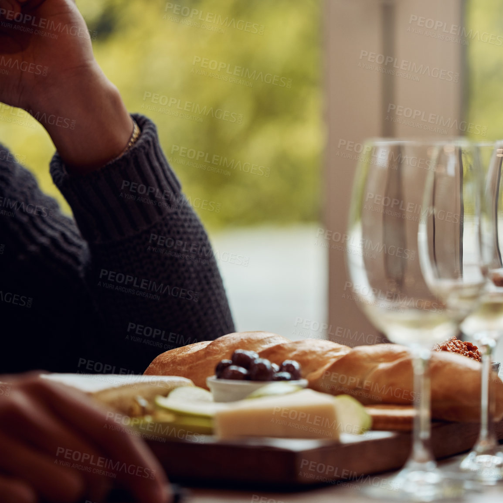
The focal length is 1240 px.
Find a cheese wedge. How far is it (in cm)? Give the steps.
Location: (281, 416)
Endpoints: (216, 421), (338, 415)
Size in pixels = sqrt((338 - 216)^2 + (421 - 415)^2) = 122 px
Actual size ≈ 8.0 cm
Depth = focal length * actual size / size in pixels = 1240 * 8.0 / 122 = 81.3 cm
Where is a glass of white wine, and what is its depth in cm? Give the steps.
Location: (498, 261)
Endpoints: (492, 484), (501, 143)
Size in pixels = sqrt((501 - 492)^2 + (484 - 143)^2) = 341 px
Actual size ≈ 22.7 cm
Depth = focal length * actual size / size in pixels = 1240 * 22.7 / 341 = 82.5 cm
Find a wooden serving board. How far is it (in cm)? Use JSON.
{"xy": [319, 453], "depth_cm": 79.6}
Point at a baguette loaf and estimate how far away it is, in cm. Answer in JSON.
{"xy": [349, 371], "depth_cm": 95.1}
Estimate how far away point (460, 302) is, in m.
0.766
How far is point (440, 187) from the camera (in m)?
0.770
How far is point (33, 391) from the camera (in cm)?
73.0
